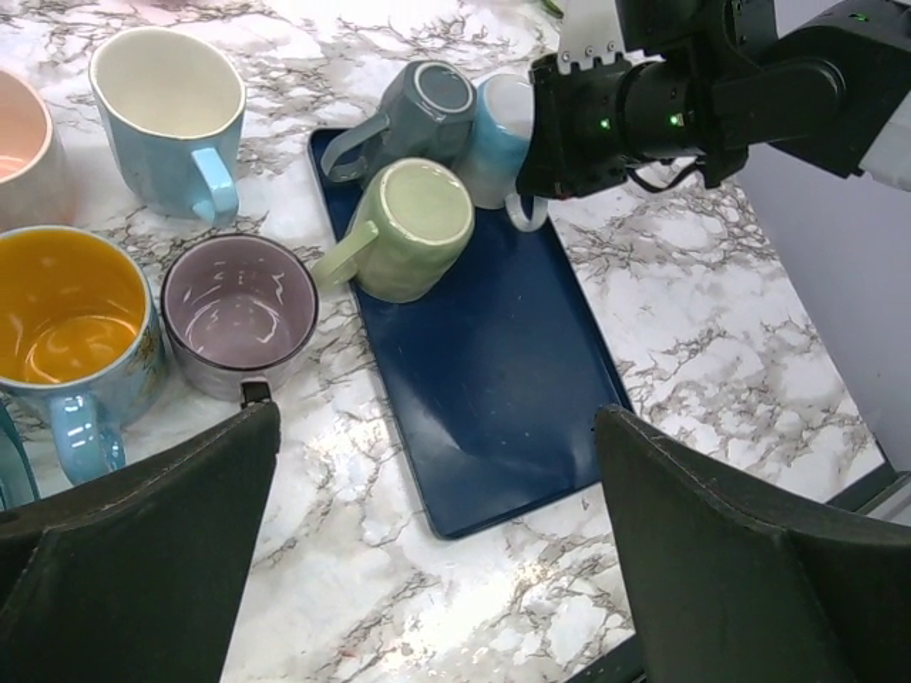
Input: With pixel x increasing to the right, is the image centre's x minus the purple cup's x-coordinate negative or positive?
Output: positive
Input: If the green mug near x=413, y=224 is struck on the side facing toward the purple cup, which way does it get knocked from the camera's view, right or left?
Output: right
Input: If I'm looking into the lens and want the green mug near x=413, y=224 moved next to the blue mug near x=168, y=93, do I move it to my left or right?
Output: right
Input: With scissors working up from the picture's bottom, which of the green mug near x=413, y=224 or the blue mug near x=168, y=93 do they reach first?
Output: the green mug
